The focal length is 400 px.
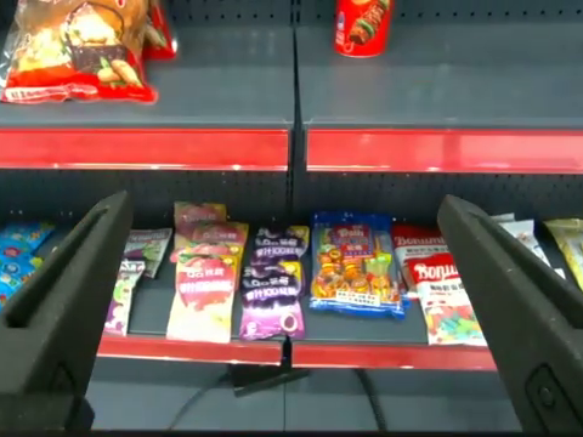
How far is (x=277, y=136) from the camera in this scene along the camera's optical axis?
1.231 feet

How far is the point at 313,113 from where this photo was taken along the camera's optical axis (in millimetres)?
386

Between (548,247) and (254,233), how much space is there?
0.563 meters

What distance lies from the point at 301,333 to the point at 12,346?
595mm

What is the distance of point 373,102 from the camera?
405mm

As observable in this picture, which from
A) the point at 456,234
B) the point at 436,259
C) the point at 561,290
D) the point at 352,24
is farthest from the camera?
the point at 436,259

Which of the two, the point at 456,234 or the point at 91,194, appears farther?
the point at 91,194

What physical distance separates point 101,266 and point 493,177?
799 millimetres

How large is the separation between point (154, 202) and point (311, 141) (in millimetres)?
527

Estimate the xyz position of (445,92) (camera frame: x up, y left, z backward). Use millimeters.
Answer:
(128, -155, -422)

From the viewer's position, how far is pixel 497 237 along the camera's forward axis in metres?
0.108

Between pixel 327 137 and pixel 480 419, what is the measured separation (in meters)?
0.843

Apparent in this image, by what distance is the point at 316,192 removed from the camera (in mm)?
775

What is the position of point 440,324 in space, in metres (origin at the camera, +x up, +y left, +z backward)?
(-0.171, -0.236, -0.654)

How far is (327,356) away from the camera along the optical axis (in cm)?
63.8

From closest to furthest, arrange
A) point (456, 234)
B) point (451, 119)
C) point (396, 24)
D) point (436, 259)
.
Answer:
point (456, 234) → point (451, 119) → point (396, 24) → point (436, 259)

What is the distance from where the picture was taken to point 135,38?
43.9cm

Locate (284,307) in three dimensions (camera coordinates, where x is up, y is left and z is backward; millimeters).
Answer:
(-149, 13, -659)

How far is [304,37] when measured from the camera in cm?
54.8

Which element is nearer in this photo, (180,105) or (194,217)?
(180,105)

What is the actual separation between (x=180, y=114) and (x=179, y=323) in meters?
0.381

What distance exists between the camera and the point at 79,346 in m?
0.083

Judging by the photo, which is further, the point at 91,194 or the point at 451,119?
the point at 91,194
